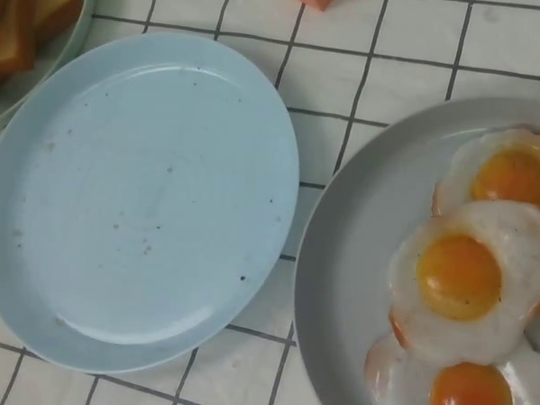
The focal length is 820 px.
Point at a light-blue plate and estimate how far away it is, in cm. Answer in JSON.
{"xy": [138, 192], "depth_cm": 45.8}
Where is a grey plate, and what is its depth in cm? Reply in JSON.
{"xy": [370, 208], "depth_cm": 41.5}
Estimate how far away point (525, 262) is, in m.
0.369
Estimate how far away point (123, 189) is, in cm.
46.0
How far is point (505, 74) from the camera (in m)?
0.428
